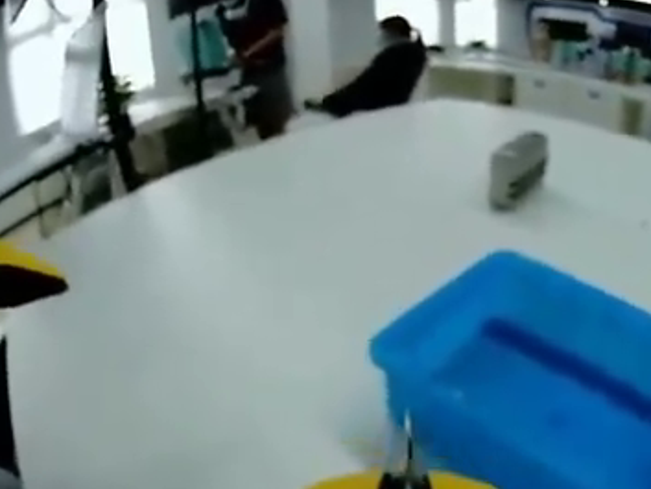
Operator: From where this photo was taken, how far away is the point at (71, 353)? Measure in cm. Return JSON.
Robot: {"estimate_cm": 28.1}
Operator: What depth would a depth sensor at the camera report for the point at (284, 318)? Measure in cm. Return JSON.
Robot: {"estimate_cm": 28.6}
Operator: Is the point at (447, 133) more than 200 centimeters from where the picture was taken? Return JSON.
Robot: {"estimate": false}
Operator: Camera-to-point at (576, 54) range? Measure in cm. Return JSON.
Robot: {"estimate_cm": 340.9}
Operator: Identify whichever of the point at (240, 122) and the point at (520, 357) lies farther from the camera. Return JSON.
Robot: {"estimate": "point at (240, 122)"}
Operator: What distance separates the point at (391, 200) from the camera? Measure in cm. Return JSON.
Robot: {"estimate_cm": 45.0}
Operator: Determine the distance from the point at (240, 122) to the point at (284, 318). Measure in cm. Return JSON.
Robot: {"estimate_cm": 214.8}
